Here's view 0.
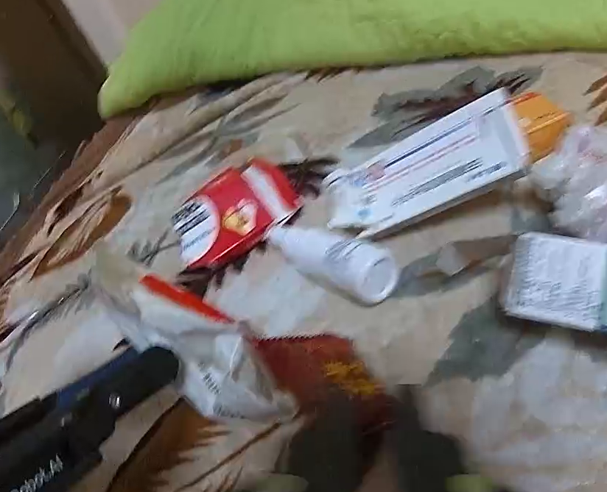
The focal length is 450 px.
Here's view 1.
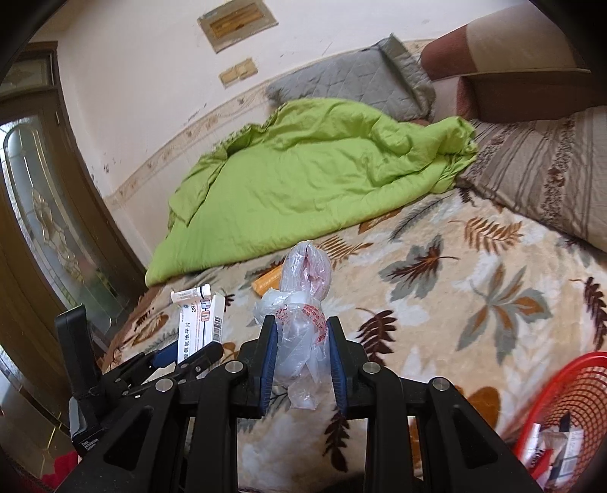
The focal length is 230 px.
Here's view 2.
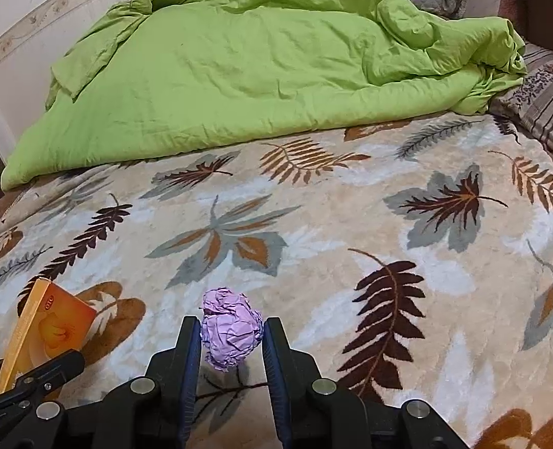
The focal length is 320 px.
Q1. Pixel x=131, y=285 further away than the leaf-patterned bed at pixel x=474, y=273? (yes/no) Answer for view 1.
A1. yes

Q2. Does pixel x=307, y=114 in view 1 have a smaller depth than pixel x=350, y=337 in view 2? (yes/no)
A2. no

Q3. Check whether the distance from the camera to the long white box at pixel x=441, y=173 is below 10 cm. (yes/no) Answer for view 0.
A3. no

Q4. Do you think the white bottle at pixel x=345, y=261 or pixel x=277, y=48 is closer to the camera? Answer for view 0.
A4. the white bottle at pixel x=345, y=261

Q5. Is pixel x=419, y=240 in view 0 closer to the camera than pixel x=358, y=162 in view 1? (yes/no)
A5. yes

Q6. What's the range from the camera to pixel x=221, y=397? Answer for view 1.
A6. ~6.1 cm

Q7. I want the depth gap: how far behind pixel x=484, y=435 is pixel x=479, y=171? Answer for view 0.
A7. ~6.0 cm

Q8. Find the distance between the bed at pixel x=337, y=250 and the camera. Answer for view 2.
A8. ~29.2 cm

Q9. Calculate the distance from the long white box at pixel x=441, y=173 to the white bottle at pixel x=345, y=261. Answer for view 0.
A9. ~7.3 cm

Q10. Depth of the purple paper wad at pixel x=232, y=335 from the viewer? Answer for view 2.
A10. ~10.4 cm

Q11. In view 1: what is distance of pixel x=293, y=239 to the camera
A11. ~65.3 cm

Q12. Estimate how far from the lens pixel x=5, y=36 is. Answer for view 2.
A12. ~67.8 cm

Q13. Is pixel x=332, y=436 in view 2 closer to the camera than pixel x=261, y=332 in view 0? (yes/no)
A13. yes

